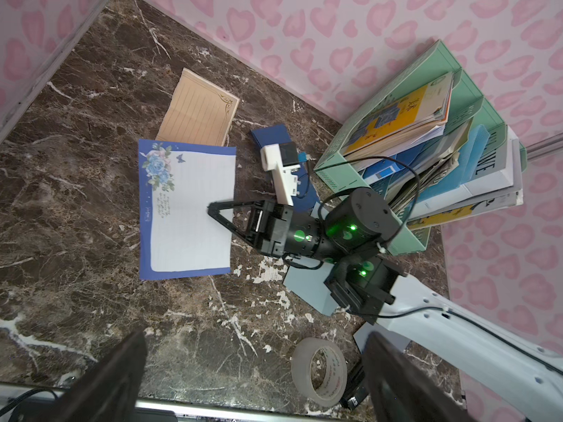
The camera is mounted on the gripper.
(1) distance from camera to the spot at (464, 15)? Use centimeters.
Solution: 53.7 cm
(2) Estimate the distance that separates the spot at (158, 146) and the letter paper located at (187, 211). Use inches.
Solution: 3.5 in
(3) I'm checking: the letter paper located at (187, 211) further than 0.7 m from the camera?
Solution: No
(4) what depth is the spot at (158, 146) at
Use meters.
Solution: 0.288 m
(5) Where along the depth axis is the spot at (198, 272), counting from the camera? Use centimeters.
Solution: 32.2 cm
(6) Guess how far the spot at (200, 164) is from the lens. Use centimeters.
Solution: 30.8 cm
